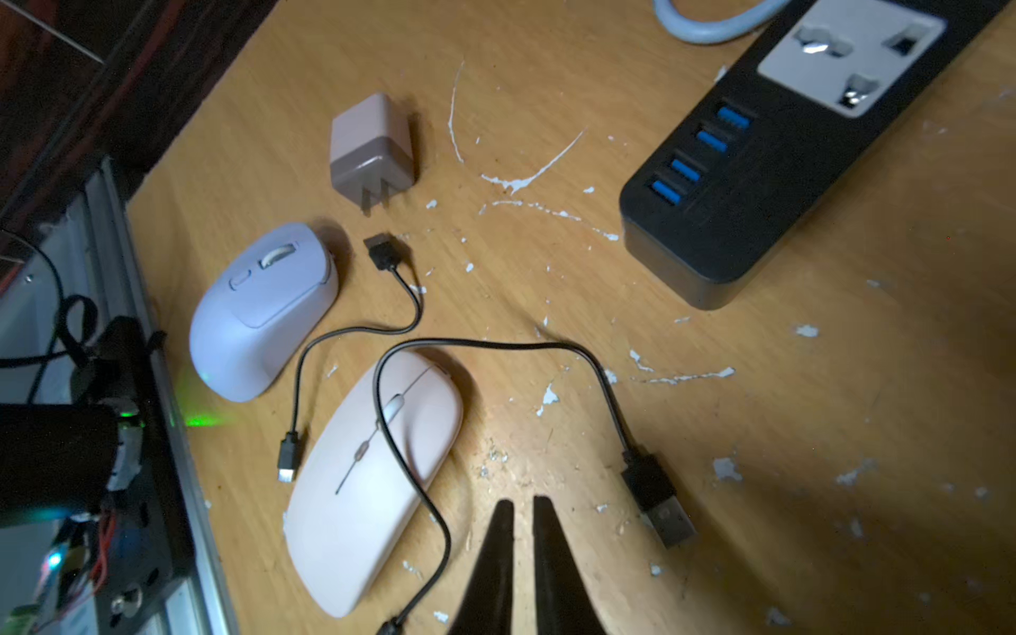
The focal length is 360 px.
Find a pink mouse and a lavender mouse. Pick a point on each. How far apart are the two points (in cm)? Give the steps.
Pink mouse: at (373, 483), depth ≈ 14.5 cm
Lavender mouse: at (263, 313), depth ≈ 18.8 cm
Difference across the image ≈ 10.0 cm
Depth difference = 18.8 - 14.5 = 4.3 cm
Distance = sqrt(difference across the image^2 + depth difference^2) = sqrt(10.0^2 + 4.3^2) = 10.9 cm
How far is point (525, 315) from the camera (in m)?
0.16
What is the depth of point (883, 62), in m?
0.11
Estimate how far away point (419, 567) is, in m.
0.16
